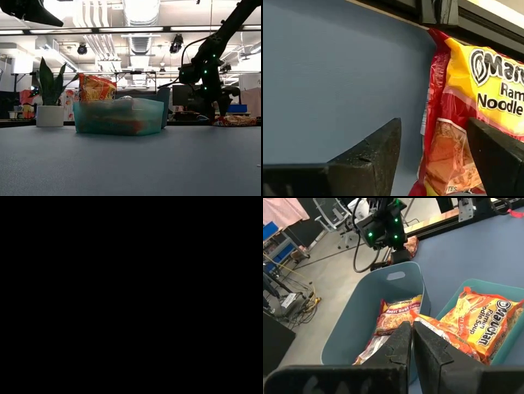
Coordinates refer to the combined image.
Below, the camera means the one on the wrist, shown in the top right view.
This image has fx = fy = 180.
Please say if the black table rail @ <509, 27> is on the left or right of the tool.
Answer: right
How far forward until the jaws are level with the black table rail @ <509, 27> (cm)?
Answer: 6.6 centimeters
